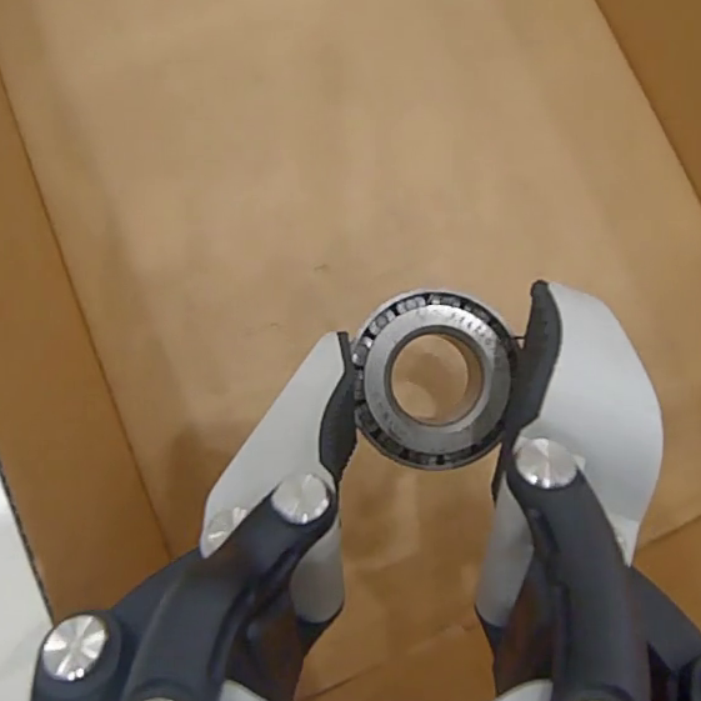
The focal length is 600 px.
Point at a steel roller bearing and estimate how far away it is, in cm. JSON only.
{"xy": [459, 435], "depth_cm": 12.1}
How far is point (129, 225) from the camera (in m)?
0.187
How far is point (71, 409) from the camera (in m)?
0.153
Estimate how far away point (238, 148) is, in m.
0.192
